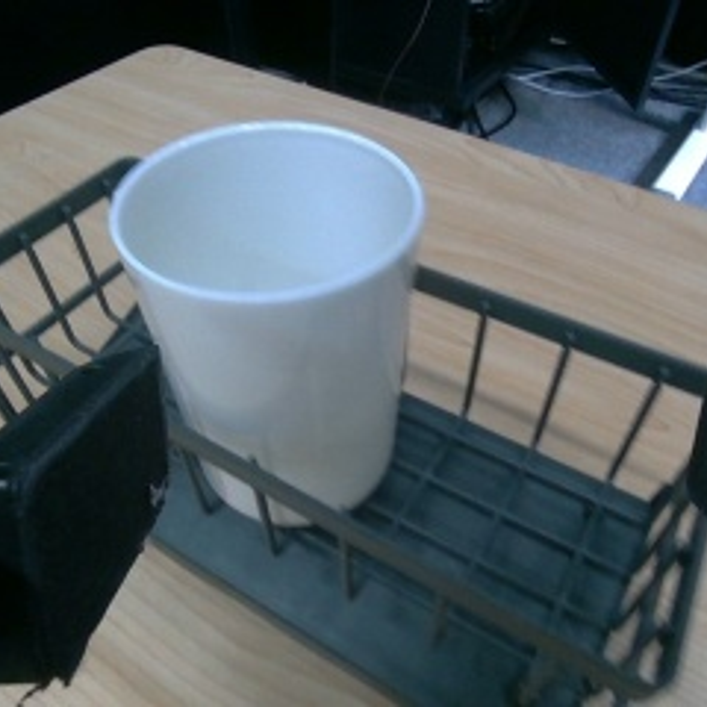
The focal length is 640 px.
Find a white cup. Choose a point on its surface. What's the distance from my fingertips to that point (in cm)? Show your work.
Where the fingertips would meet: at (414, 390), depth ~ 11.2 cm
White cup: at (266, 213), depth ~ 19.1 cm
Forward = object depth - fingertip depth = 19.1 - 11.2 = 7.9 cm
Right of the fingertips ~ -3.8 cm
Down from the fingertips ~ -4.8 cm
Distance = sqrt(forward**2 + right**2 + down**2) = sqrt(7.9**2 + (-3.8)**2 + (-4.8)**2) = 10.0 cm
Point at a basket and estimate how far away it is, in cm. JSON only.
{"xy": [511, 625], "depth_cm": 13.4}
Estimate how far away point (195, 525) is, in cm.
23.6
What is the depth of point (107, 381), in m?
0.078
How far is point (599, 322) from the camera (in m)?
0.336
